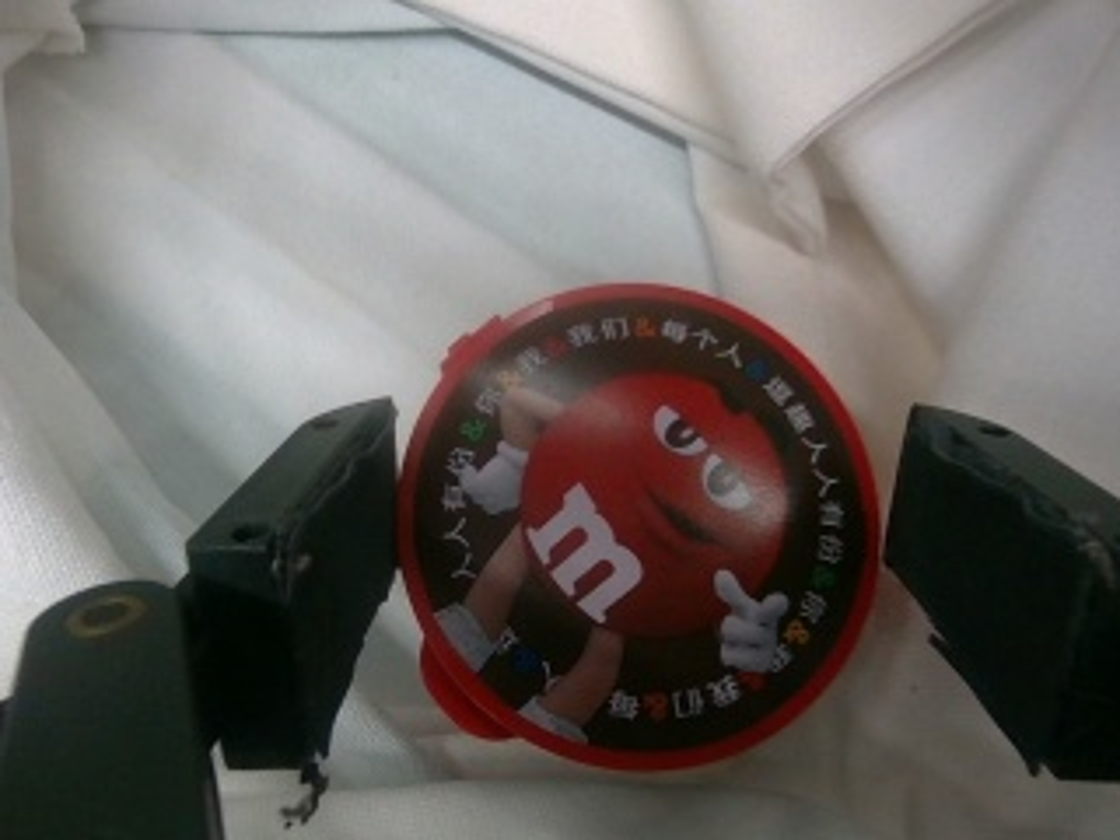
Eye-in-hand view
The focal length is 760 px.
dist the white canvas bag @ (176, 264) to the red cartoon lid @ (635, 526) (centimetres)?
14.1 cm
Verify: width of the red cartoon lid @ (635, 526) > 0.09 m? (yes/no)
No
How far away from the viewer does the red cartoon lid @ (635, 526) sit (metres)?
0.096 m
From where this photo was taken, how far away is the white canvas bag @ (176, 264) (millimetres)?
180 mm
